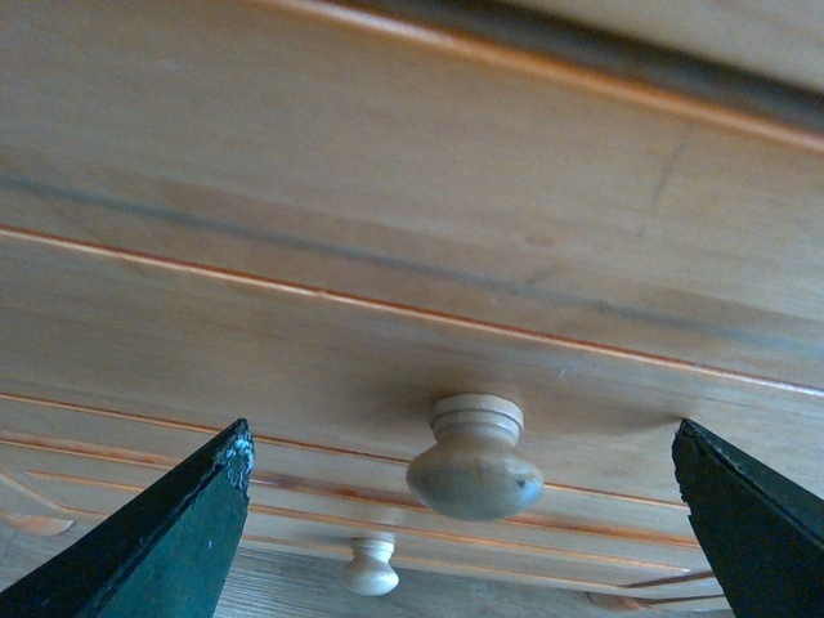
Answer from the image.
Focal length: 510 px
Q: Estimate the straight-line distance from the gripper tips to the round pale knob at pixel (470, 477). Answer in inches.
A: 0.6
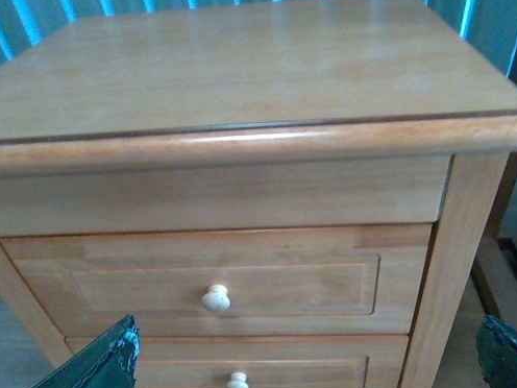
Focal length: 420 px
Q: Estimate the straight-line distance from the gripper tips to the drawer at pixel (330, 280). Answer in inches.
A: 10.9
